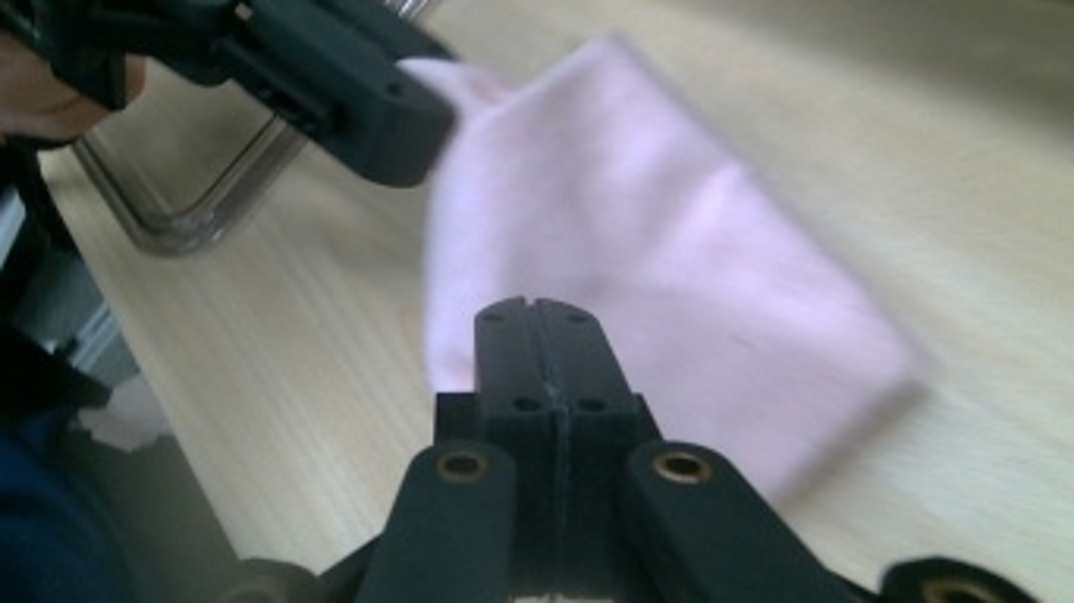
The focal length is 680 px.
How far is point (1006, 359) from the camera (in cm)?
10.9
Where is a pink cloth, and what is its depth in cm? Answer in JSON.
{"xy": [717, 343], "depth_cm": 10.0}
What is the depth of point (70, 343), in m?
1.282
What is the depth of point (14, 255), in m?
1.282
